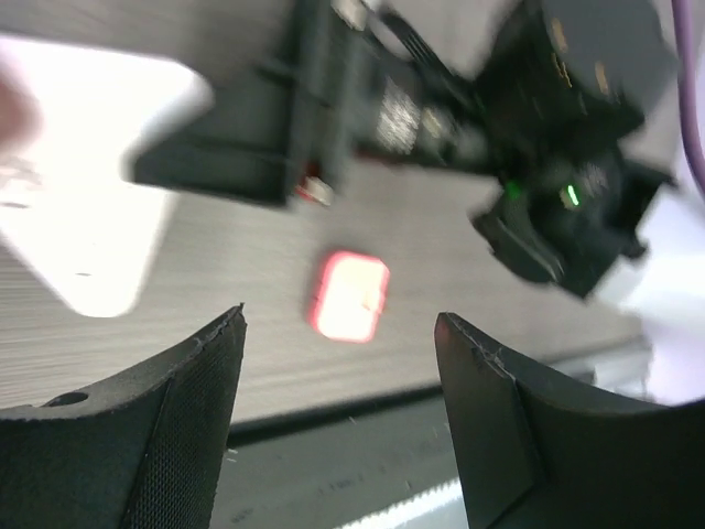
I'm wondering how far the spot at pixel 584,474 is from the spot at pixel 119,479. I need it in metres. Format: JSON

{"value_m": 0.069}

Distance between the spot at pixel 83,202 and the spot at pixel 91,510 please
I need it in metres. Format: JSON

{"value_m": 0.172}

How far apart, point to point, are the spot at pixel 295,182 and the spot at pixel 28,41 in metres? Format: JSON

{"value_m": 0.150}

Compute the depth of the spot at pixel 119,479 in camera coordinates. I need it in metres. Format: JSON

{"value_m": 0.066}

